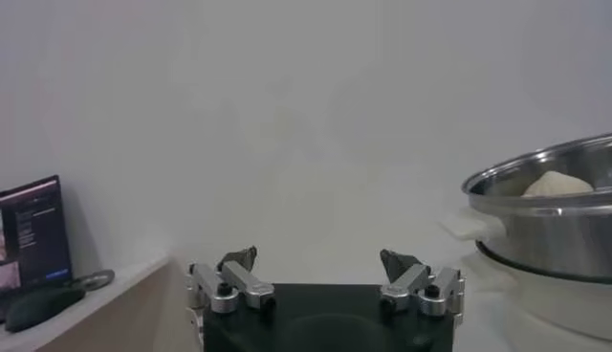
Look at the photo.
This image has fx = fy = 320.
Tell me if the surface at <363, 230> is nearer to the camera than 34cm. Answer yes or no.
no
Let me know the depth of the surface at <78, 259>.
71.6cm
Under 44cm from the camera, the surface at <452, 49>? Answer yes or no.
no
How far away does the surface at <480, 259> sit from the point where this was shot?
37.4cm
Tell me which of the surface at <522, 181> and the surface at <12, 184> is more distant from the lens.
the surface at <12, 184>
Say the depth of the surface at <424, 105>.
62.4cm
Could you work out the distance between the surface at <12, 184> and the surface at <452, 49>?
100.5cm
Any idea how far the surface at <78, 259> is from the surface at <363, 230>?
64.8cm
